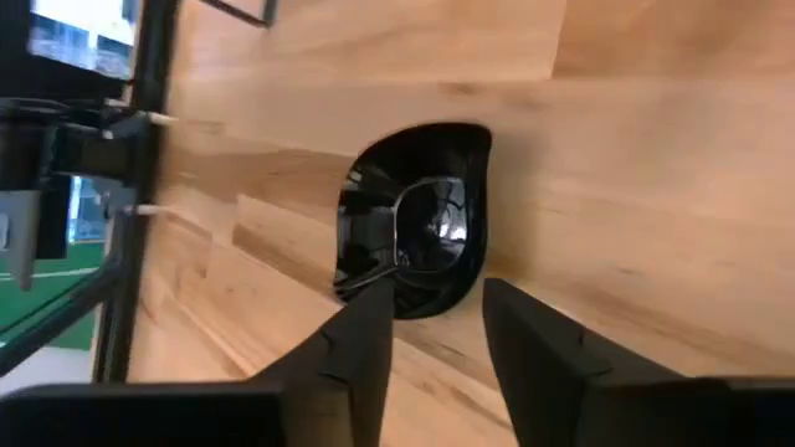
1. How much reach is still needed along the approach axis to get level with the plate at (x=416, y=224) in centimetres? Say it as you would aloud.
seven centimetres
